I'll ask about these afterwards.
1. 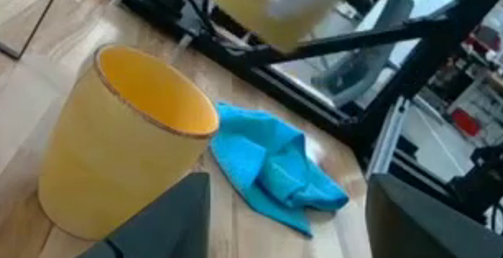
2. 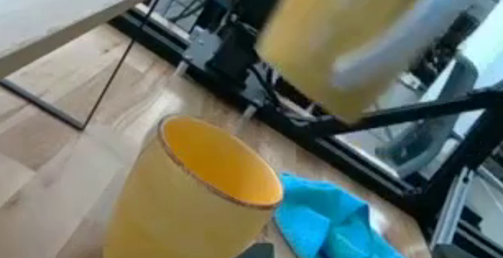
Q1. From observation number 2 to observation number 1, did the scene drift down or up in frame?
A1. up

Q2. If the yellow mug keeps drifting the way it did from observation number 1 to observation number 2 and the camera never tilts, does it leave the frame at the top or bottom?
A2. bottom

